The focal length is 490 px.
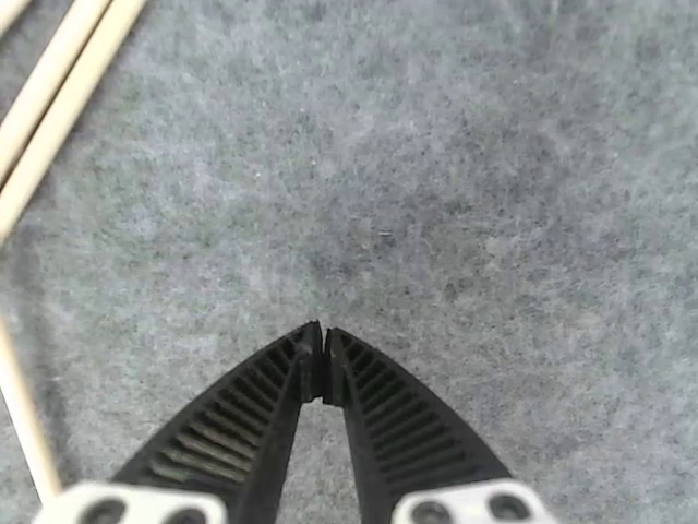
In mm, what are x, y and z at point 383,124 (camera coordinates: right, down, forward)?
(6, -37, 131)

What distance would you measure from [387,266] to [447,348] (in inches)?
1.19

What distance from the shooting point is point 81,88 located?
0.121 meters

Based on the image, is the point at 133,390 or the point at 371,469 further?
the point at 133,390

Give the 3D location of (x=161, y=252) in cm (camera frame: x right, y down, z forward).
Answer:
(-5.3, -0.3, 13.2)

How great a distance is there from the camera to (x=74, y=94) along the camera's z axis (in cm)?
12.1

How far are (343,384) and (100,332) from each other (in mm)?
70

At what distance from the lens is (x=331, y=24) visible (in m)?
0.127

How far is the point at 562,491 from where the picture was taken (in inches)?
6.05

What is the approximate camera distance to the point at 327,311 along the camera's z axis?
0.138 m

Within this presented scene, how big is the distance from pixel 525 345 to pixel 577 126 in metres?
0.063

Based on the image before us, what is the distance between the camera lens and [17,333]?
13.3 centimetres

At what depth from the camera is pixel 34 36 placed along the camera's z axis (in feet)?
0.401

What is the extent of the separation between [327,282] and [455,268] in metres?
0.036

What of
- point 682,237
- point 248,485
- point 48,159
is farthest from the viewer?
point 682,237

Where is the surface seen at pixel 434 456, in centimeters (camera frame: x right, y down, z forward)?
(1.3, 3.3, 8.4)

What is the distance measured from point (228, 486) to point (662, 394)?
0.135 meters

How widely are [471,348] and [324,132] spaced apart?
0.242 feet

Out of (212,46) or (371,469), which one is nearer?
(371,469)

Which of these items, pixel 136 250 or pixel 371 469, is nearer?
pixel 371 469

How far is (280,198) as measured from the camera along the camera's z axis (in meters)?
0.133

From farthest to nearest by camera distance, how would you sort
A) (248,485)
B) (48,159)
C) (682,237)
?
(682,237) → (48,159) → (248,485)

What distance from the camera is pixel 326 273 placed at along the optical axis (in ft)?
0.447
